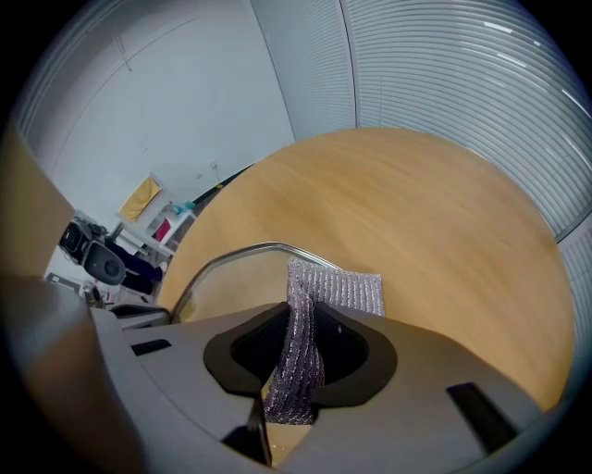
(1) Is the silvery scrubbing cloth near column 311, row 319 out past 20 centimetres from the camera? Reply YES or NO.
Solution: NO.
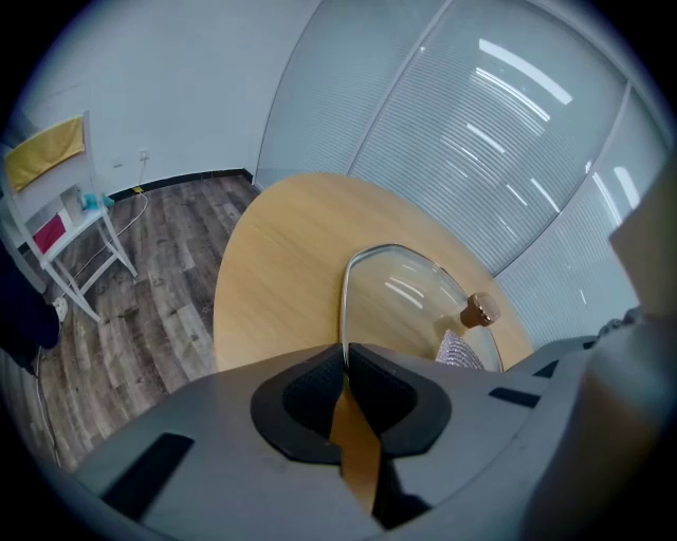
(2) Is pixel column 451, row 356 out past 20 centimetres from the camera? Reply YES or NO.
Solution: NO.
